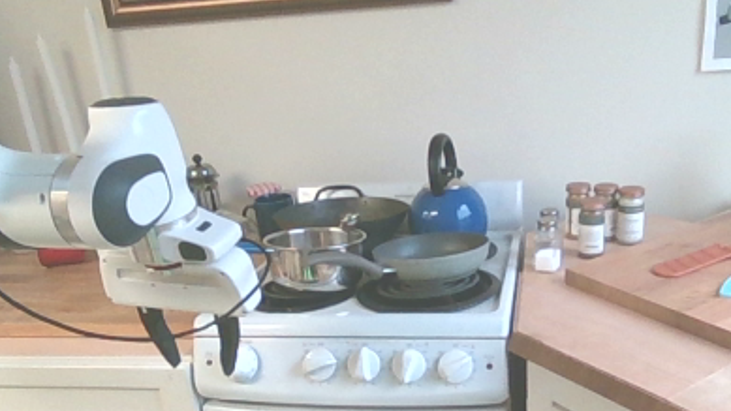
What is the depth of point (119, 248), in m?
0.728
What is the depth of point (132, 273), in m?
0.891
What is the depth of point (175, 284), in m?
0.873
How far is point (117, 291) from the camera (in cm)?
91.5
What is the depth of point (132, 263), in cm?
87.9
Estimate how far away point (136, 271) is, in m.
0.887
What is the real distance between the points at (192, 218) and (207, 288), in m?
0.082
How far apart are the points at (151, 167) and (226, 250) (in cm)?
12.8
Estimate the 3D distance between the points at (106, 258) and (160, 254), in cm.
11.1
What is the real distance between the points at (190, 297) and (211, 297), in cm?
3.0
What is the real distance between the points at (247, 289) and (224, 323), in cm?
6.6
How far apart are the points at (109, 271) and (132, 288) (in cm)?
3.4
